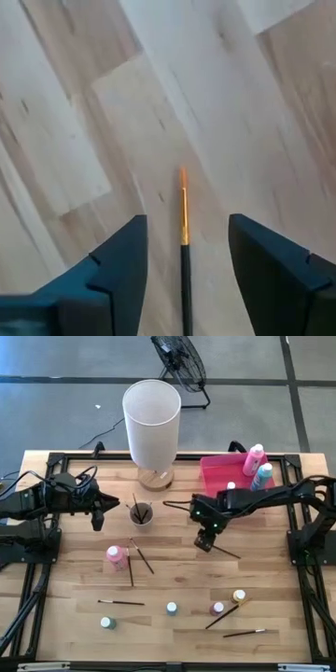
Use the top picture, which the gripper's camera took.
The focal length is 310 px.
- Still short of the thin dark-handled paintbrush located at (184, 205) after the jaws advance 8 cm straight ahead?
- No.
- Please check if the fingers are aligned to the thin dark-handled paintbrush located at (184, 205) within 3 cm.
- Yes.
